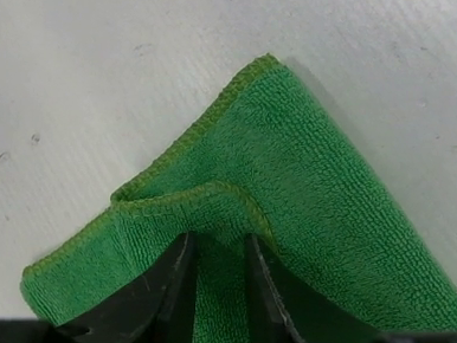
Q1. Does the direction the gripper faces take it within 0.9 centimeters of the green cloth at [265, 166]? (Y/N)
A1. N

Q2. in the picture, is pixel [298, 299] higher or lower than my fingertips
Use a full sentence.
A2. Pixel [298, 299] is lower in the picture.

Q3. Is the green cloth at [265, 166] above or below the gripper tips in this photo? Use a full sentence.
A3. In the photo, the green cloth at [265, 166] is above the gripper tips.

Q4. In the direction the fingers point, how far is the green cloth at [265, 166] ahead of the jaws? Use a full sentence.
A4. Projected onto the approach axis, the distance from the fingertips to the green cloth at [265, 166] comes to 1.8 centimeters.

